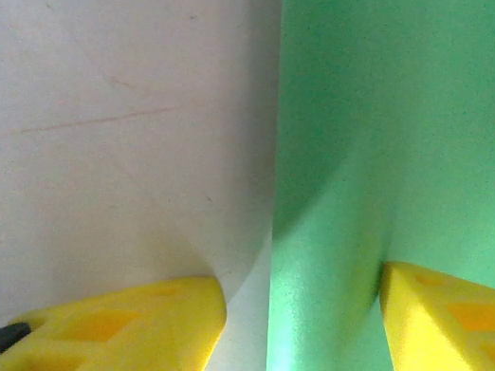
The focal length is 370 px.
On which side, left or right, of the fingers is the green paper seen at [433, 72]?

I'd say right.

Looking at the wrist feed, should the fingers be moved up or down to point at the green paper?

Up, as the camera sees it.

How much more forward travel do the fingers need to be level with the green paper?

0.3 inches.

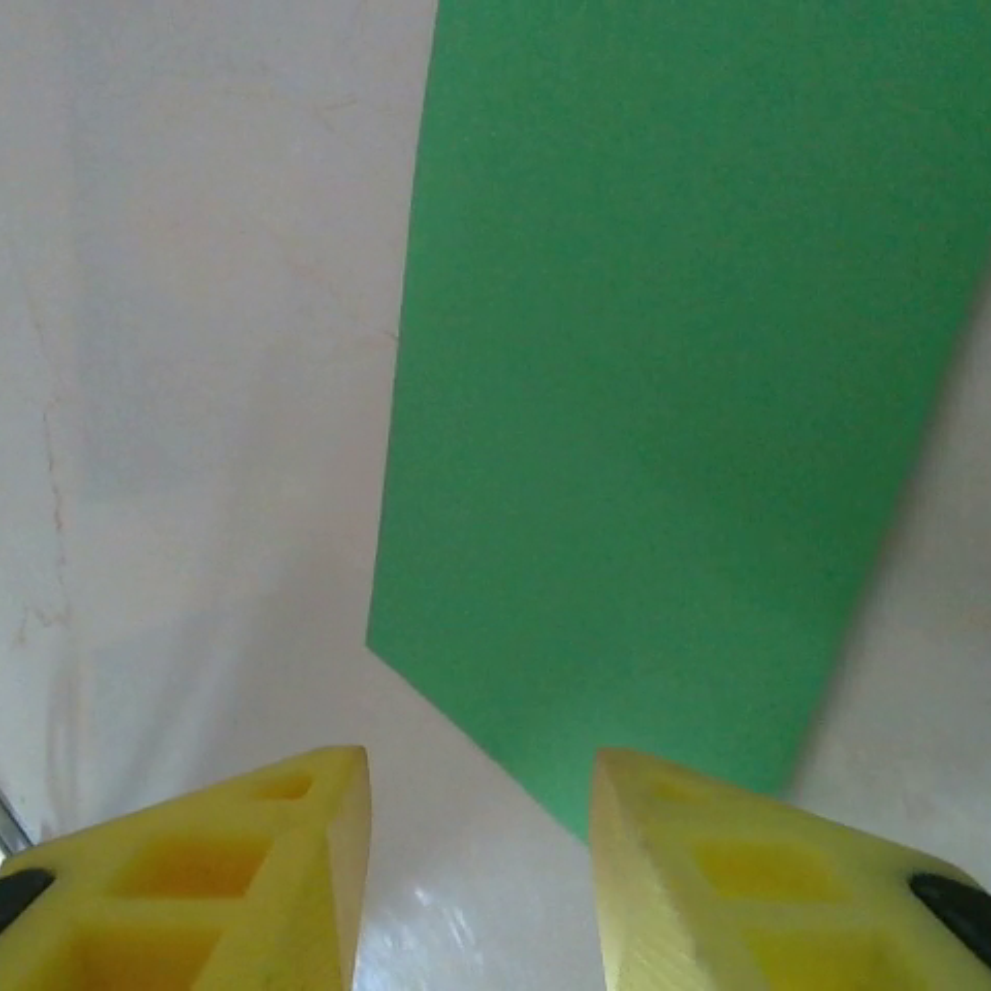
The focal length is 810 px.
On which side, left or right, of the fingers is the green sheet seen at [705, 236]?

I'd say right.

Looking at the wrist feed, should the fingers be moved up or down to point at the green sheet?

Up, as the camera sees it.

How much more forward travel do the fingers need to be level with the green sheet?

2.2 inches.

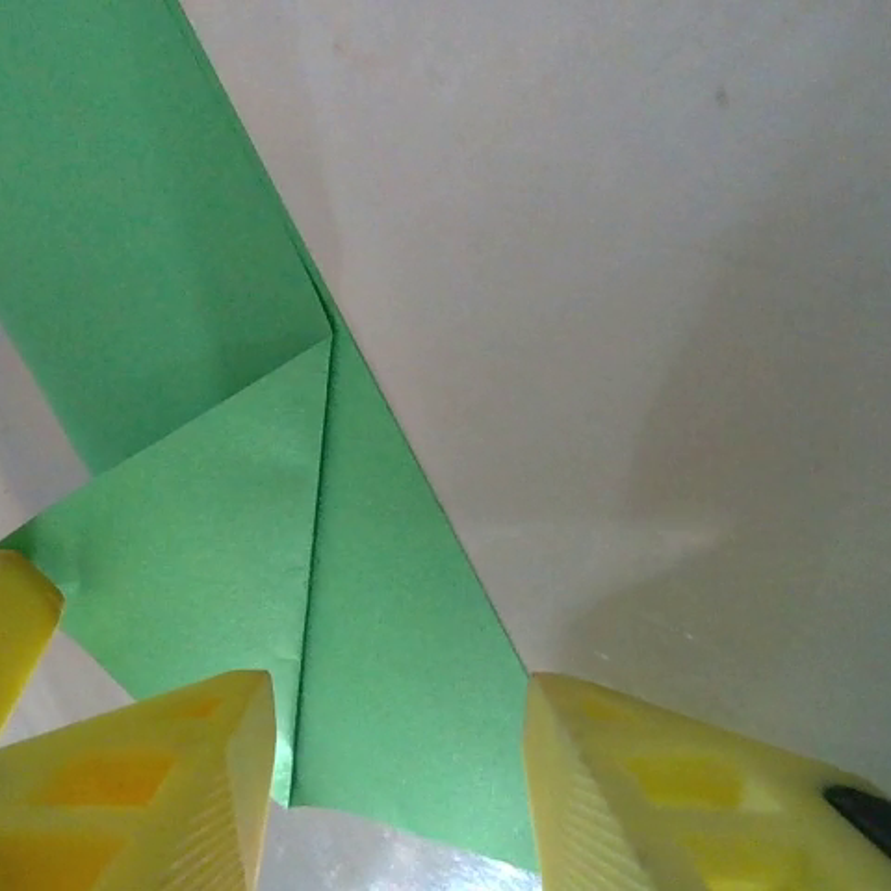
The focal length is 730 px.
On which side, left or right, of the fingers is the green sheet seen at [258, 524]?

I'd say left.

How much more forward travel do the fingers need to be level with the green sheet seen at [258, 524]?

1.4 inches.

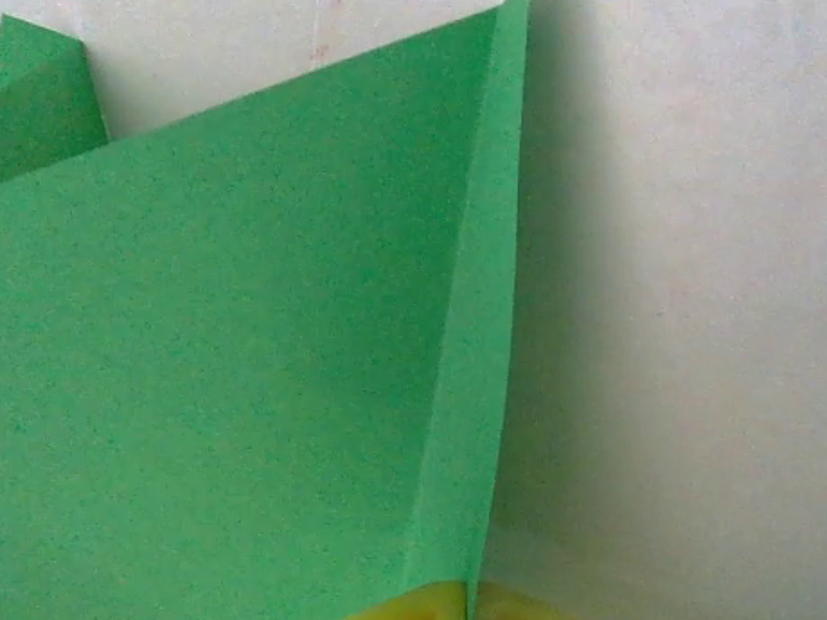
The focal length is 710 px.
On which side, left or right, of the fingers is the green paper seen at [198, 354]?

I'd say left.

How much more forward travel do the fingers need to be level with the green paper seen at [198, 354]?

0.8 inches.

